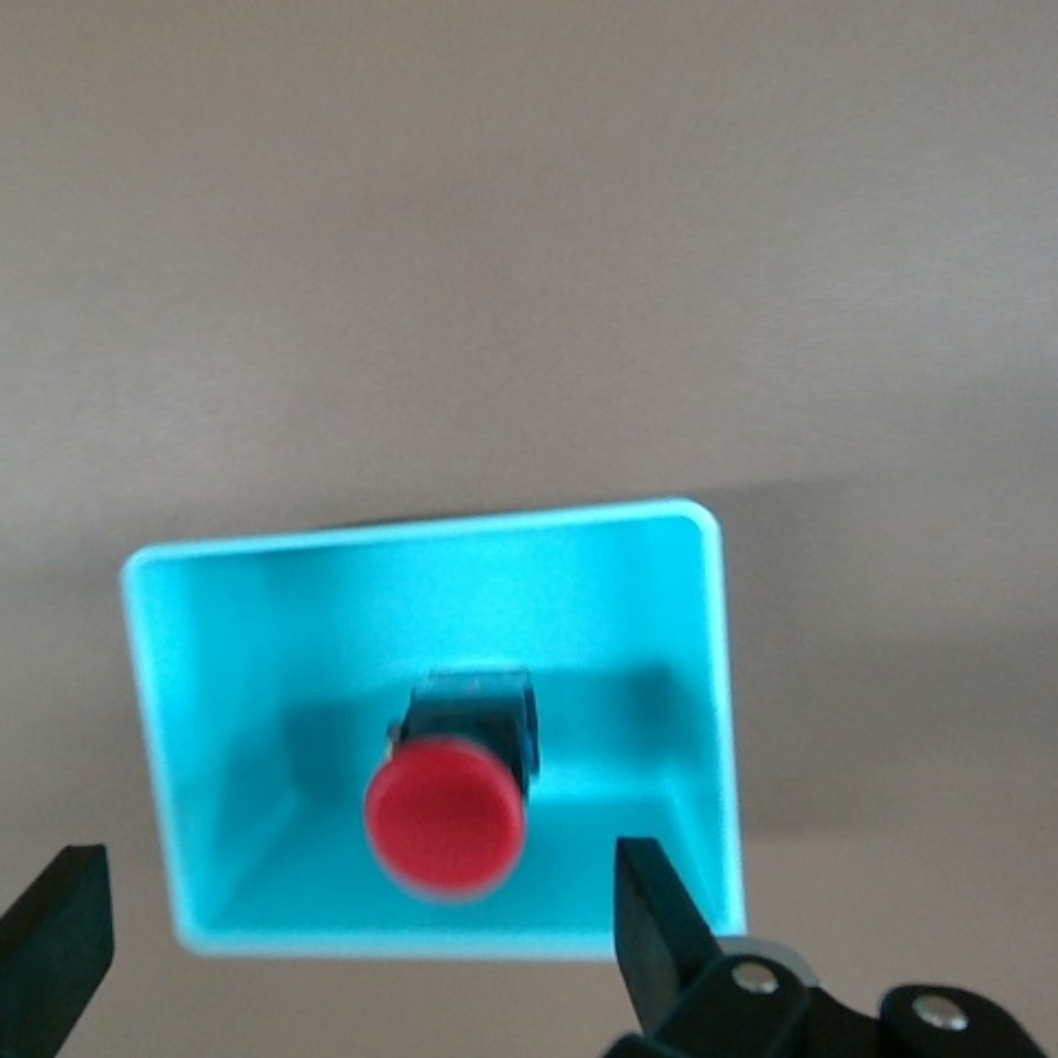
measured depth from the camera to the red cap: 19.4 centimetres
